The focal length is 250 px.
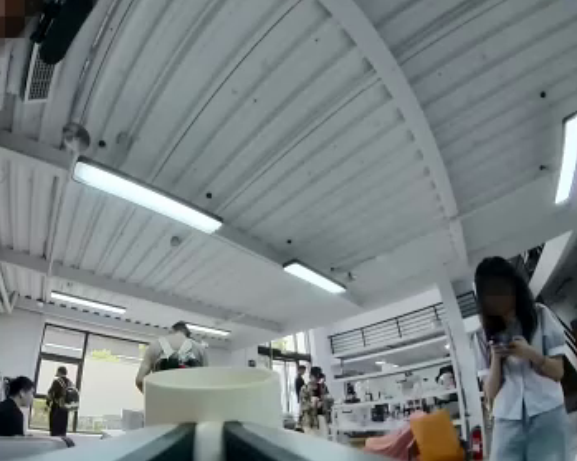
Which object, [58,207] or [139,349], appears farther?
[139,349]

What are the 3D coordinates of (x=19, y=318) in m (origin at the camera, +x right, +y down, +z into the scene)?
(-5.083, 1.381, 2.769)

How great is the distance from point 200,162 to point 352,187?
4.725 ft

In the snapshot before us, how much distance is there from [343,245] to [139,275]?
2.854m

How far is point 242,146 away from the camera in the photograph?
2028 millimetres

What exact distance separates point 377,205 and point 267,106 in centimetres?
161.1

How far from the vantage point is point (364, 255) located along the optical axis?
11.882 feet

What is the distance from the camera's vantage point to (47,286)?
2.683 m

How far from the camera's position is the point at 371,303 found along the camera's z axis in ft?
15.686

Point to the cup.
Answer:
[210,397]

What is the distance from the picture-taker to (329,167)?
2.358 meters

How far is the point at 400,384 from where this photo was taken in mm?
3395

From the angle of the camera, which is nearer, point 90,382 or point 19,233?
point 19,233

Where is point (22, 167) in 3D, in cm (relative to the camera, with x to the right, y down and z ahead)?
(-224.3, -76.7, 147.6)

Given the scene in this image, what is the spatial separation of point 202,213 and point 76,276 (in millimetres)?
2443

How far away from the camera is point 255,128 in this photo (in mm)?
1932

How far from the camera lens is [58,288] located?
9.669 ft

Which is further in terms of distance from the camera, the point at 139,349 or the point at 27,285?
the point at 139,349
